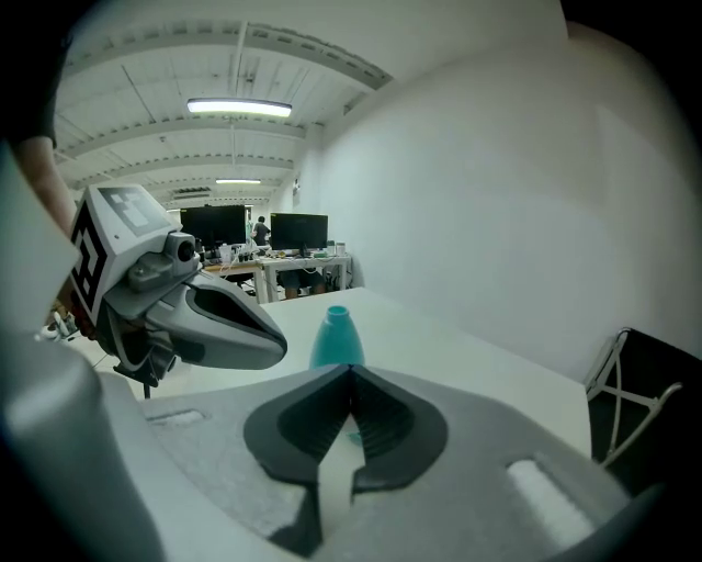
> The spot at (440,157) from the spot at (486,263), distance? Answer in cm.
79.1 centimeters.
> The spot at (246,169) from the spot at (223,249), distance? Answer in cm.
394.7 centimeters.
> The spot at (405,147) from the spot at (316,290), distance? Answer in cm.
174.4 centimeters.
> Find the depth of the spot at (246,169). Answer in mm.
3436 millimeters.
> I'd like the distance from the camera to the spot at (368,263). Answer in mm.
1733 millimeters.
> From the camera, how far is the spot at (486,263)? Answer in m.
0.831 meters.
